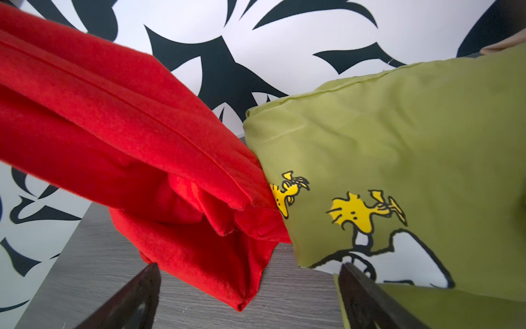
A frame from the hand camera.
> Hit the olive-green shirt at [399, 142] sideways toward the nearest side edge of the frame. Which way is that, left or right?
right
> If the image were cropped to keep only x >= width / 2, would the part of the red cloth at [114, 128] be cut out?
yes
